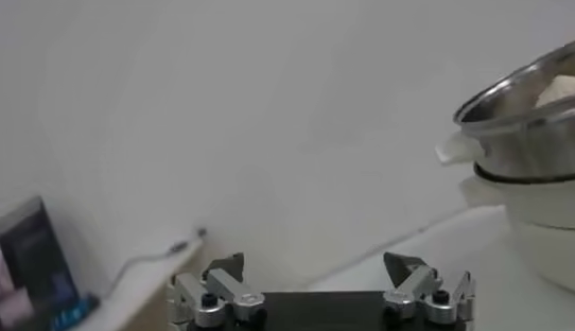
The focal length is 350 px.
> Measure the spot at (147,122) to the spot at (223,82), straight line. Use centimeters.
18.6 centimeters
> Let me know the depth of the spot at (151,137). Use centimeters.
75.0 centimeters
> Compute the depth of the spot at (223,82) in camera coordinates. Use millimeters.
710 millimeters
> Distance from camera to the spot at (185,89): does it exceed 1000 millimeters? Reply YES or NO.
NO
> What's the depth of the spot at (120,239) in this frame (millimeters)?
797 millimeters
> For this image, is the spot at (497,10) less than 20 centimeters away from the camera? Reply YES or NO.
NO
